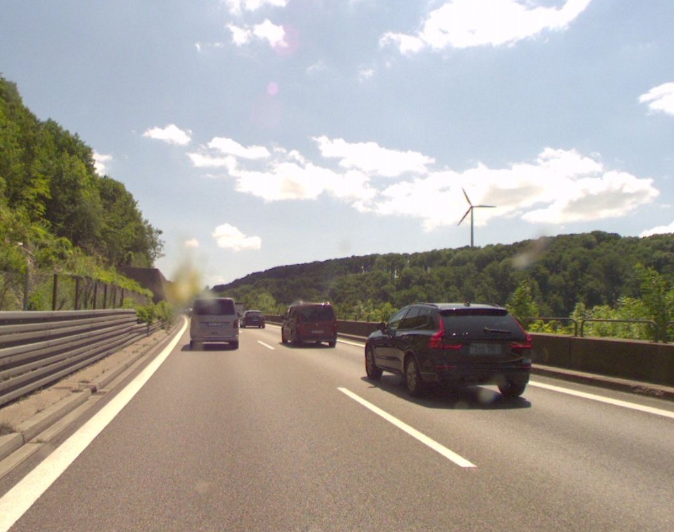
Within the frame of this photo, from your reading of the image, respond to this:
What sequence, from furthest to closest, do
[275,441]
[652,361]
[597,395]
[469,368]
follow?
1. [652,361]
2. [597,395]
3. [469,368]
4. [275,441]

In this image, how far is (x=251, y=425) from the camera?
26.0 feet

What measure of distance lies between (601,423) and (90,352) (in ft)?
34.4

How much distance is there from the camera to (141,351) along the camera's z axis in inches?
763

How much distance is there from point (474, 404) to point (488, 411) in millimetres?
613

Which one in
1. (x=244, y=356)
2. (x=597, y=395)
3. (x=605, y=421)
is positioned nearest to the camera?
(x=605, y=421)

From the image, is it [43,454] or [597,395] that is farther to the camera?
[597,395]

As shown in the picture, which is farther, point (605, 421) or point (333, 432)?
point (605, 421)

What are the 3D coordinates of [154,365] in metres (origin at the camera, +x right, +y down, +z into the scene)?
(-4.94, 2.62, 15.89)

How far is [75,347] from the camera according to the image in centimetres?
1260

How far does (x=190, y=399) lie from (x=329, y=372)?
536cm

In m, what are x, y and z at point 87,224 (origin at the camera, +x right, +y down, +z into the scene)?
(-26.76, -4.41, 62.57)

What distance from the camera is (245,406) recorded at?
949 cm

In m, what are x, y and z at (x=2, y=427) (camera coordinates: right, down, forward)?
(-3.79, 1.80, 6.36)

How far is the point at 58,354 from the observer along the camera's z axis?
1088 centimetres

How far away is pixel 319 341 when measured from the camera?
2473 cm

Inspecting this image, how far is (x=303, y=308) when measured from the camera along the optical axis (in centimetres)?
2489

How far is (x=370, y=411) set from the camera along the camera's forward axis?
928 centimetres

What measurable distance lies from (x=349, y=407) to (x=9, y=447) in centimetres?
508

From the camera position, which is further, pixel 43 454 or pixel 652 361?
pixel 652 361

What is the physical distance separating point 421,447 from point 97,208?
62.2 metres

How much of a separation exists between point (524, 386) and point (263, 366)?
716cm

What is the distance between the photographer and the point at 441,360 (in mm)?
10203
